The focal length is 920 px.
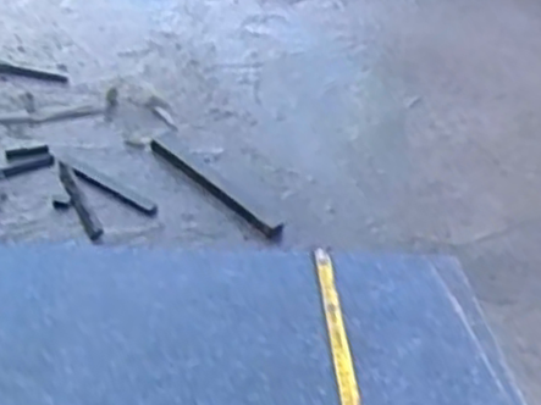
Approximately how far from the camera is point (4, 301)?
735 millimetres

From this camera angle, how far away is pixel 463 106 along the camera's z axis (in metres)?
1.60

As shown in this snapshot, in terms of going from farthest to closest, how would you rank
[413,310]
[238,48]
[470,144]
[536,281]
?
[238,48] > [470,144] > [536,281] > [413,310]

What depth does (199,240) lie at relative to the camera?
4.041 ft

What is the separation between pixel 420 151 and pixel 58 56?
0.65 m

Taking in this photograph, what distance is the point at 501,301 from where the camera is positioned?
1.22 metres

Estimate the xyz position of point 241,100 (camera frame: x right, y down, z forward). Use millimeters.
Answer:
(-49, -171, 1550)

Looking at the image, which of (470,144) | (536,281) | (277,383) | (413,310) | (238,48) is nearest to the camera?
(277,383)

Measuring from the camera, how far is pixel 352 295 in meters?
0.80

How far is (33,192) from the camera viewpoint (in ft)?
4.12

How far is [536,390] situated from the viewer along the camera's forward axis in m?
1.08

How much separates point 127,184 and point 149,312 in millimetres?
546

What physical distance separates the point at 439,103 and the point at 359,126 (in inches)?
7.11

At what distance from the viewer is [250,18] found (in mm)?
1822

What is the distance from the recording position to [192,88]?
1.56 m

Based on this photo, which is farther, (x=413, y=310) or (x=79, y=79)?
(x=79, y=79)

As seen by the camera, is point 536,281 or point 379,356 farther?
point 536,281

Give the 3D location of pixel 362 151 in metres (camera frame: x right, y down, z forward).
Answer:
(0.141, -0.078, 1.439)

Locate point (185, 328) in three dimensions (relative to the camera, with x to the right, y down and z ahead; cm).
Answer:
(-7.0, 10.3, 75.1)

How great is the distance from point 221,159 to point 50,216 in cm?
29.3

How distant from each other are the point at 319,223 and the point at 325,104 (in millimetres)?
329

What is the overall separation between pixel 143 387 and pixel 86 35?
1.15m

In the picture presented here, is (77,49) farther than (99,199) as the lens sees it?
Yes
